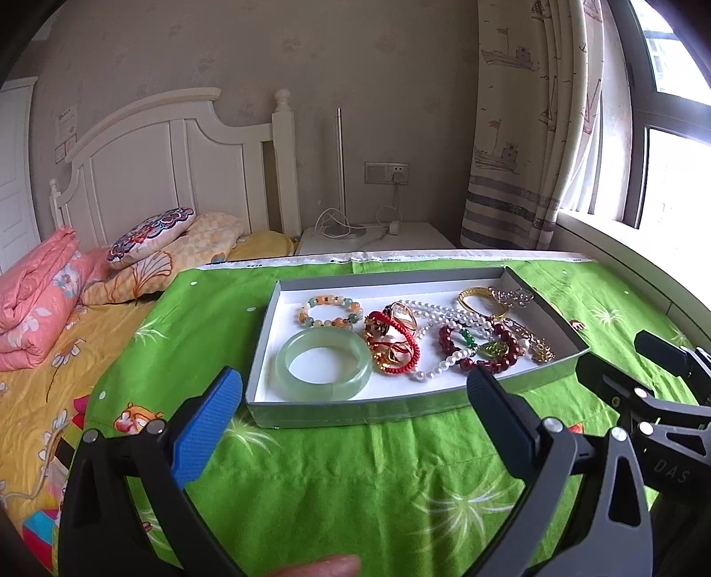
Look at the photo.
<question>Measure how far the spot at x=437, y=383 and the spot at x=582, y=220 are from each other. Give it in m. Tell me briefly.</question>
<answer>The distance separating the spot at x=437, y=383 and the spot at x=582, y=220 is roughly 0.622 m.</answer>
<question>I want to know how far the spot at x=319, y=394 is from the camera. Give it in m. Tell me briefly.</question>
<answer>The z-distance from the camera to the spot at x=319, y=394 is 0.179 m.</answer>
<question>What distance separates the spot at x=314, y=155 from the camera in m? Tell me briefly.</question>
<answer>Measured from the camera, the spot at x=314, y=155 is 0.940 m away.</answer>
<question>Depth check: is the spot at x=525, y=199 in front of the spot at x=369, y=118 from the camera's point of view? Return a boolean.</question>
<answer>True</answer>
